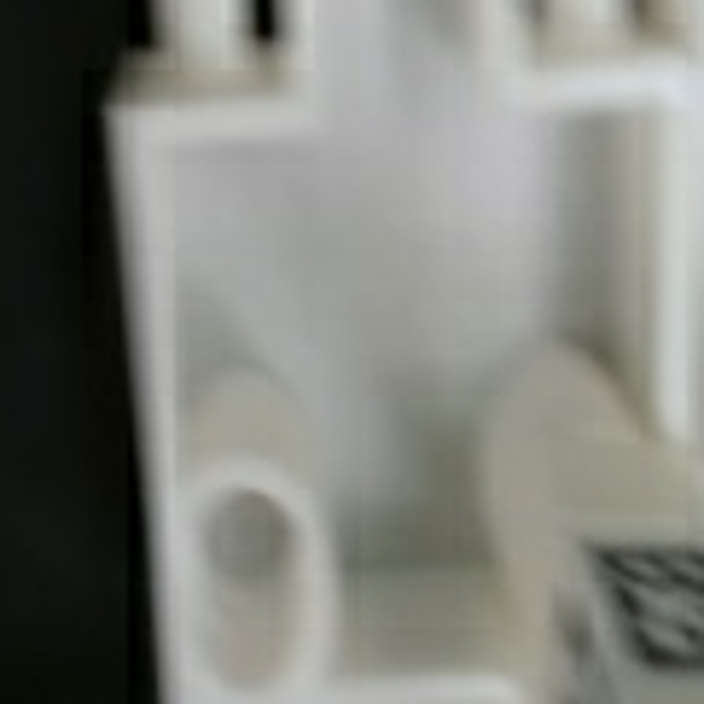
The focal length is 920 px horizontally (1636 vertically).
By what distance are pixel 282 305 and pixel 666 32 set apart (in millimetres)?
80

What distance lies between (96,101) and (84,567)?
6.1 centimetres

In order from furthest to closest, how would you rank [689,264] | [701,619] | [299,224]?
[299,224] > [689,264] > [701,619]

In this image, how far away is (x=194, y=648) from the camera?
179mm

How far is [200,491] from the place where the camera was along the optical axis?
18.3 centimetres

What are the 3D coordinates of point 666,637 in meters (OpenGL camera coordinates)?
(0.046, -0.023, -0.141)

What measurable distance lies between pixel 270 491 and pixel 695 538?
0.08 metres

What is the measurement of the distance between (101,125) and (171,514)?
0.156ft

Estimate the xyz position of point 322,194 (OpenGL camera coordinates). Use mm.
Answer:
(-6, 18, -191)

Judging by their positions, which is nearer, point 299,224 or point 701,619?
point 701,619

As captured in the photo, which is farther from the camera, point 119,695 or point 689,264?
point 119,695

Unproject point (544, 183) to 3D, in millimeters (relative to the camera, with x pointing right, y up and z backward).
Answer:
(40, 20, -195)

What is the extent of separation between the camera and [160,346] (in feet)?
0.58

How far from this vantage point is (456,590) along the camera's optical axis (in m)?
0.20

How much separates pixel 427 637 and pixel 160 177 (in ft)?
0.26

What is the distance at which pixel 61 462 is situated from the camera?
0.655 ft

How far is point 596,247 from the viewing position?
19.7cm

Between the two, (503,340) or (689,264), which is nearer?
(689,264)

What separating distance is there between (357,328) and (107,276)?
54 mm

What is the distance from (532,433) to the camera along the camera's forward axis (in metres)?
0.18

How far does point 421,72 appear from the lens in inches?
7.40

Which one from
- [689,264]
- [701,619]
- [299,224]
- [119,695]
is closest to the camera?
[701,619]

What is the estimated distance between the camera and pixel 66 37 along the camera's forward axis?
18.1 centimetres
